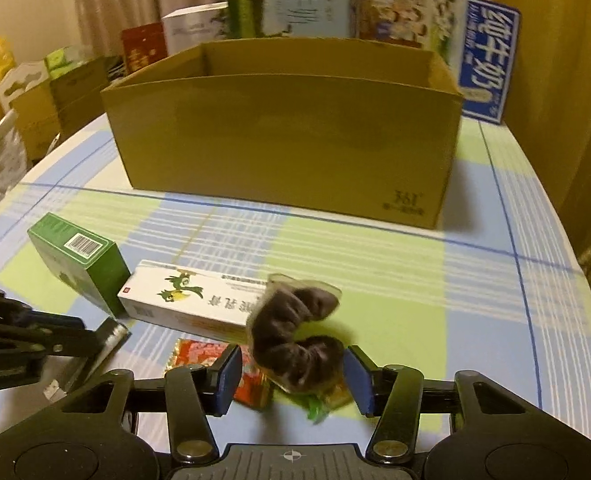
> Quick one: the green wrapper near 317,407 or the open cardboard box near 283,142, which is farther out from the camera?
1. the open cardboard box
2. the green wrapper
1
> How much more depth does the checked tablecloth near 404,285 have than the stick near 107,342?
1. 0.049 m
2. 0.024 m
1
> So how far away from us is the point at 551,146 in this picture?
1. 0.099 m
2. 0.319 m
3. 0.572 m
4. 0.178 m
3
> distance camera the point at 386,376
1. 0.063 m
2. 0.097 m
2
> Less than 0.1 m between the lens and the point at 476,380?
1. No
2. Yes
2
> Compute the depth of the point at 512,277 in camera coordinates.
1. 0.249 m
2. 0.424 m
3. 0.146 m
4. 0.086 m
1
